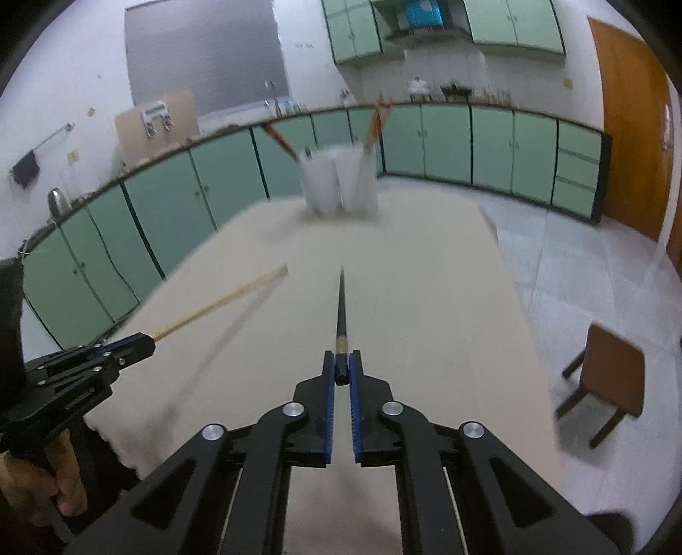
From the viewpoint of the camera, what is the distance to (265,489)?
4.6cm

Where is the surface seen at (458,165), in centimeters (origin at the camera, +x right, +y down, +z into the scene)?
(101.4, -109.2, 193.9)

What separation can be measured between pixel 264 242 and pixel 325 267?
16.6cm

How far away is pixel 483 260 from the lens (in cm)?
32.0

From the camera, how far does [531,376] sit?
179 millimetres

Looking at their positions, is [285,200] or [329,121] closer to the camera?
[285,200]

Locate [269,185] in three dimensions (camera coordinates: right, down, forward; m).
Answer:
(-0.497, -0.728, 1.656)

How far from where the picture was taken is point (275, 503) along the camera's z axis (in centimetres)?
4.3

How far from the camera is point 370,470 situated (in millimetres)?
152

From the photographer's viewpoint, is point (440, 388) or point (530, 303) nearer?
point (440, 388)

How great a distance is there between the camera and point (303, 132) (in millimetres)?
1643

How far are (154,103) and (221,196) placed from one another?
844 mm

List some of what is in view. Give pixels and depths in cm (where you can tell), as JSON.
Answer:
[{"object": "wooden stool", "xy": [605, 380]}, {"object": "black chopstick", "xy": [341, 307]}, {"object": "wooden chopstick", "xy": [222, 301], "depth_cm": 32.9}]

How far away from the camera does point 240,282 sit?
0.363m

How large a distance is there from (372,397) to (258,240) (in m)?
0.436

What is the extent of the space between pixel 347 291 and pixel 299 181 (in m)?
1.732

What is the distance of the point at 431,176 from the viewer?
2.196 meters

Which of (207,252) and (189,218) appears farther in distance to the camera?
(189,218)
